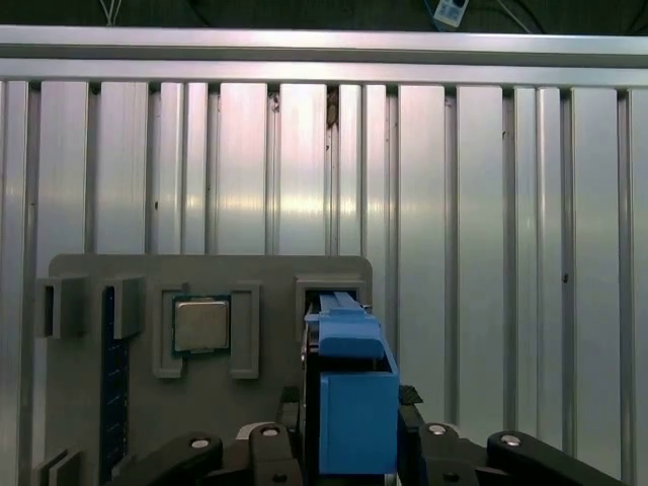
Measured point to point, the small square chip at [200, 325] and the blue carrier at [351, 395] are 16.2 centimeters apart.
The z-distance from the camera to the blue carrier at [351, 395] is 10.7 centimeters.
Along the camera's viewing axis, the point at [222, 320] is 24.9 centimeters out.
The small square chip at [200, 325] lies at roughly 24.6 centimeters from the camera.
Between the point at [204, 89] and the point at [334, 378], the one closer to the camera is the point at [334, 378].
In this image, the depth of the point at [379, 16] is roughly 112.4 centimeters.
